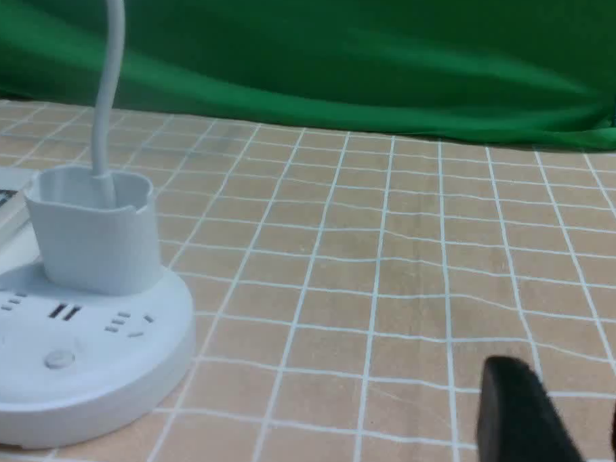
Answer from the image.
The 3D distance between the surface at [615, 436] and the surface at [450, 52] comes to 0.570 m.
Behind the surface at [471, 288], at a greater camera distance, sits the surface at [333, 158], by 0.191 m.
The camera's distance to the surface at [545, 221] is greater than its distance to the surface at [575, 288] by 0.080 m.
